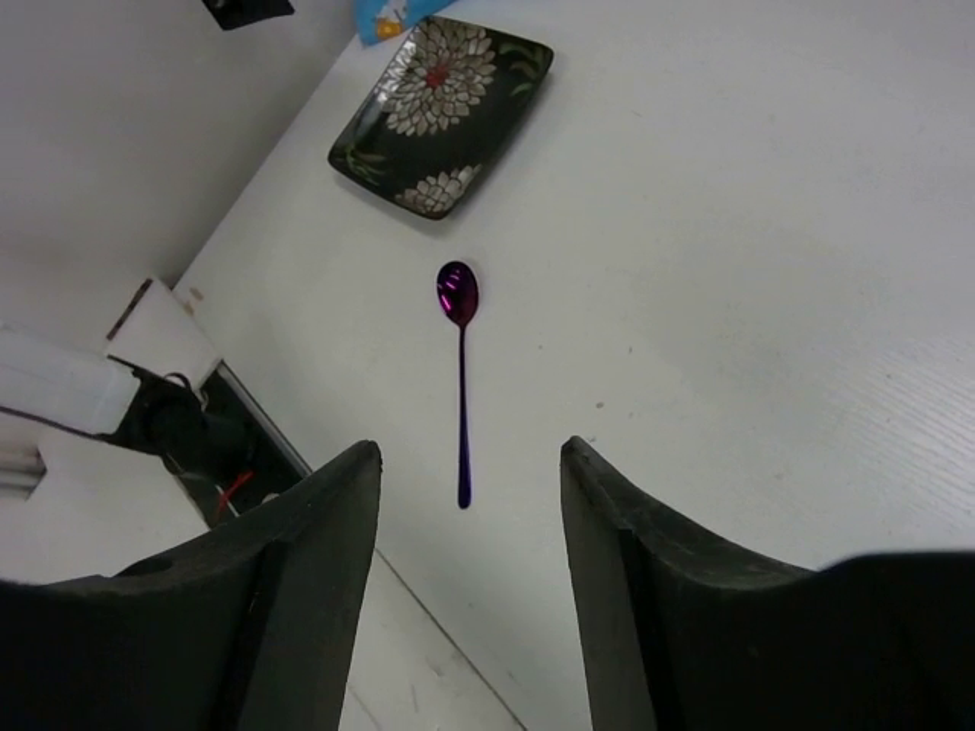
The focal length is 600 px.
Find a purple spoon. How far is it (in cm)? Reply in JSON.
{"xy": [459, 296], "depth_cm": 51.1}
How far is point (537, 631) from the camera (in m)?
0.42
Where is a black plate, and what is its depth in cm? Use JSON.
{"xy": [459, 84], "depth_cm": 59.7}
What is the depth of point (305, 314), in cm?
61.7
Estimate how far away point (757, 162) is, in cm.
44.2
